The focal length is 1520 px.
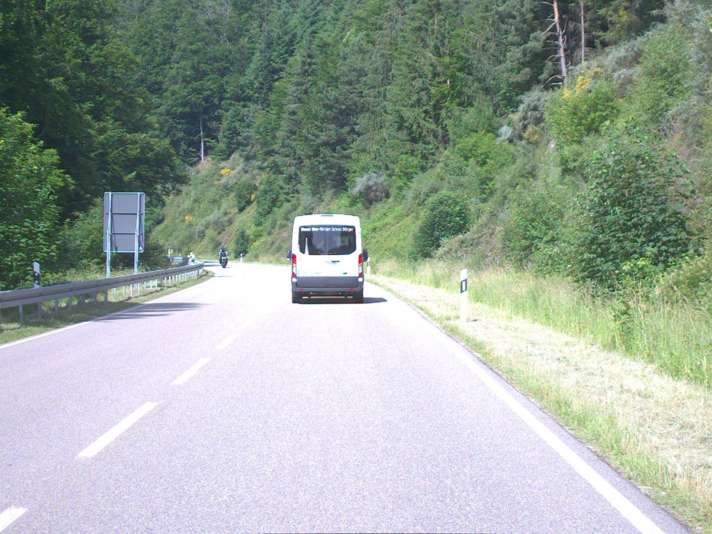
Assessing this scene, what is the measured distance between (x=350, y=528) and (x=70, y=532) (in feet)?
4.98

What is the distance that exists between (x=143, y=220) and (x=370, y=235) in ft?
60.5

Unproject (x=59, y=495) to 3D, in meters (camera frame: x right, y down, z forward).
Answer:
(-1.82, 1.39, 9.36)

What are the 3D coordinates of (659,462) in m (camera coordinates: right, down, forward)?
(2.11, 1.35, 10.60)

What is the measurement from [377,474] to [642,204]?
21.4m

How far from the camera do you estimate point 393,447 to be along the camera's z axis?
11577mm

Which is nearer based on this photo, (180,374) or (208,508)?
(208,508)

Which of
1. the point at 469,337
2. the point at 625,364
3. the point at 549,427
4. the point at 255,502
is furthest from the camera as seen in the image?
the point at 469,337

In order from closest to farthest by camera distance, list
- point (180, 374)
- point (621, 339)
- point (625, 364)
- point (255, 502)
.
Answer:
point (255, 502), point (180, 374), point (625, 364), point (621, 339)

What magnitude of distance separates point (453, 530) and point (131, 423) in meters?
5.45

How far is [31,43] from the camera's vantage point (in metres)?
74.3

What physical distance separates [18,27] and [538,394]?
196 ft

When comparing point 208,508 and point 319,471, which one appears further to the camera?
point 319,471

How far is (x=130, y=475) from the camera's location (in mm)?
10236

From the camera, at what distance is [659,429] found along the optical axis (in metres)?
12.0

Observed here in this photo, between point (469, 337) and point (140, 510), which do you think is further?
point (469, 337)

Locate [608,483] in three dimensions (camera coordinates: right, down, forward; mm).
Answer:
(1647, 1409, 9954)

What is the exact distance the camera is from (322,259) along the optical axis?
4104 centimetres

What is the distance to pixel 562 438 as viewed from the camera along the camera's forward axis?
12334mm

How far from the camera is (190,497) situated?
30.7ft

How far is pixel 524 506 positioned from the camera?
9053 millimetres

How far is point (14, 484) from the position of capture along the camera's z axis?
9791 millimetres

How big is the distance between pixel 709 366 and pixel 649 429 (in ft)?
15.7
